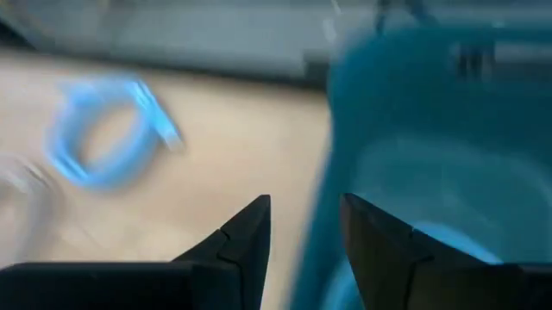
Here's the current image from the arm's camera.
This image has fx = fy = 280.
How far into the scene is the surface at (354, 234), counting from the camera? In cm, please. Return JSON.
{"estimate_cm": 8.9}
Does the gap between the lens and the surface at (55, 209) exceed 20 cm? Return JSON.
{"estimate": true}
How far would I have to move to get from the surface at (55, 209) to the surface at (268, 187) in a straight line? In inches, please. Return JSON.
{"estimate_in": 10.0}
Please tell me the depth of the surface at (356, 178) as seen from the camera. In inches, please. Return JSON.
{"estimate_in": 9.5}
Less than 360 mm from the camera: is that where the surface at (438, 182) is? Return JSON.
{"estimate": true}
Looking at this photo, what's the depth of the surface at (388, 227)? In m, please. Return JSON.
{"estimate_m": 0.074}
